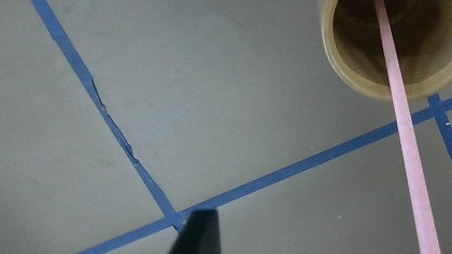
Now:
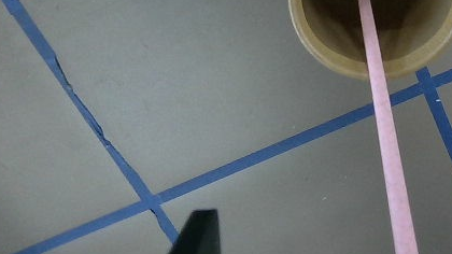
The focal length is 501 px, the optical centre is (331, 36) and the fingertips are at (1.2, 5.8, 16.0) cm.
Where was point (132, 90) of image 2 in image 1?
[162, 112]
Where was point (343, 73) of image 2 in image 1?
[368, 95]
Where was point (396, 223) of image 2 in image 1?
[421, 227]
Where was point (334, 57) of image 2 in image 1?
[360, 81]
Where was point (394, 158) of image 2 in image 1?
[417, 171]
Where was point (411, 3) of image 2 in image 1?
[427, 33]
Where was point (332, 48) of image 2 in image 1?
[358, 73]
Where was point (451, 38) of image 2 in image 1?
out of view
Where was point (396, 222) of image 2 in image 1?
[420, 226]
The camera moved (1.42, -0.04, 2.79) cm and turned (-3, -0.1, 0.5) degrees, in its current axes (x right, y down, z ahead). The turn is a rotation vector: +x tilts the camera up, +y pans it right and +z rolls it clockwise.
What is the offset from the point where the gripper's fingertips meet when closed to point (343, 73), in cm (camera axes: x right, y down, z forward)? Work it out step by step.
Same point in image 1: (368, 95)
Lens distortion: small
Corrected for the turn = (368, 95) rotated by (3, 0.1, -0.5) degrees = (369, 68)
Parallax in x = 369 - 343 = 26 px
Pixels from centre = 369 - 331 = 38 px
Depth = (focal length * move right - pixels from centre * move ahead) / parallax = (501 * 1.42 - 38 * 2.79) / 26 = (711.42 - 106.02) / 26 = 605.4 / 26 = 23.3 cm
Right of the camera = (x - centre x) * depth / focal length = (343 - 331) * 23.3 / 501 = 0.6 cm
Down from the camera = (y - centre y) * depth / focal length = (73 - 36) * 23.3 / 501 = 1.7 cm
From the fingertips = (right, down, depth) - fingertips = (0.6, 1.7, 23.3) - (1.2, 5.8, 16.0) = (-0.6, -4.1, 7.3) cm
Is that point where the fingertips would close? no
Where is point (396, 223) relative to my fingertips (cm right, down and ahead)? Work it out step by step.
Same point in image 1: (421, 227)
Lens distortion: small
Corrected for the turn = (421, 227) rotated by (3, 0.1, -0.5) degrees = (422, 197)
Parallax in x = 422 - 396 = 26 px
Pixels from centre = 422 - 331 = 91 px
Depth = (focal length * move right - pixels from centre * move ahead) / parallax = (501 * 1.42 - 91 * 2.79) / 26 = (711.42 - 253.89) / 26 = 457.53 / 26 = 17.6 cm
Right of the camera = (x - centre x) * depth / focal length = (396 - 331) * 17.6 / 501 = 2.3 cm
Down from the camera = (y - centre y) * depth / focal length = (223 - 36) * 17.6 / 501 = 6.6 cm
From the fingertips = (right, down, depth) - fingertips = (2.3, 6.6, 17.6) - (1.2, 5.8, 16.0) = (1.1, 0.8, 1.6) cm
Is that point where the fingertips would close? maybe
